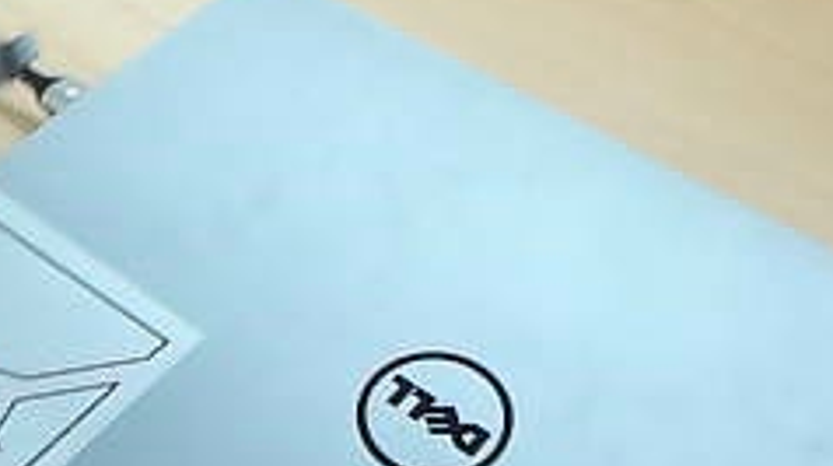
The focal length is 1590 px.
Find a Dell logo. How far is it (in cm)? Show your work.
Position in the image: (435, 418)
Edge pixels: (358, 416), (512, 416)
Size in pixels = 512 − 358 = 154 px
True size ≈ 4.0 cm
Distance from the camera = focal length × true size / size in pixels = 1590 × 4.0 / 154 = 41.3 cm
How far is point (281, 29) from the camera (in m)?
0.53
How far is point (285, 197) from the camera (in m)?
0.47
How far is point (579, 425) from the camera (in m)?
0.41
